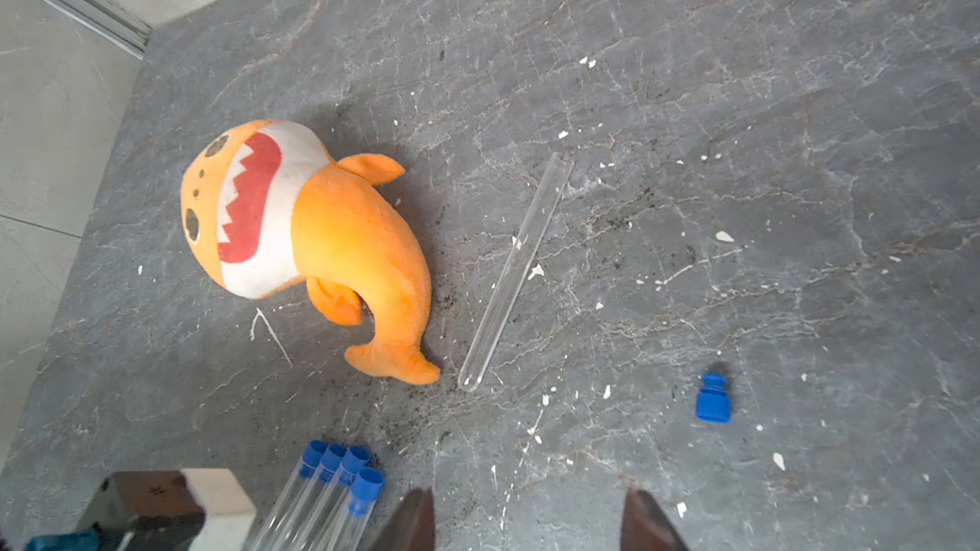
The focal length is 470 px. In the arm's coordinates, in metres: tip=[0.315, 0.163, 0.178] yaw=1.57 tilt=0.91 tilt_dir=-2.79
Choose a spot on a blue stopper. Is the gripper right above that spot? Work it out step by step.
Blue stopper: pixel (367, 487)
Spot straight below the gripper: (667, 469)
Offset right in the image ≈ -0.182 m
Offset up in the image ≈ -0.014 m
Image right, in the arm's axes = (cos(yaw), sin(yaw)) = (cos(1.57), sin(1.57)) = (0.001, 1.000)
Image up, in the arm's axes = (-sin(yaw), cos(yaw)) = (-1.000, 0.001)
Move = offset right × image right + offset up × image up = -0.182 × (0.001, 1.000) + (-0.014) × (-1.000, 0.001) = (0.014, -0.182) m
Target = tip + move = (0.315, 0.163) + (0.014, -0.182) = (0.329, -0.019) m
Length of the move = √(0.014² + (-0.182)²) = 0.183 m
Lined up (within 0.02 m)? 0.183 ≥ 0.02, so no
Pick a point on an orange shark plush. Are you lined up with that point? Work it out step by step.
Orange shark plush: pixel (288, 218)
Spot straight below the gripper: (667, 469)
Offset right in the image ≈ -0.210 m
Offset up in the image ≈ 0.132 m
Image right, in the arm's axes = (cos(yaw), sin(yaw)) = (cos(1.57), sin(1.57)) = (0.001, 1.000)
Image up, in the arm's axes = (-sin(yaw), cos(yaw)) = (-1.000, 0.001)
Move = offset right × image right + offset up × image up = -0.210 × (0.001, 1.000) + 0.132 × (-1.000, 0.001) = (-0.132, -0.210) m
Target = tip + move = (0.315, 0.163) + (-0.132, -0.210) = (0.183, -0.047) m
Length of the move = √((-0.132)² + (-0.210)²) = 0.248 m
Lined up (within 0.02 m)? 0.248 ≥ 0.02, so no
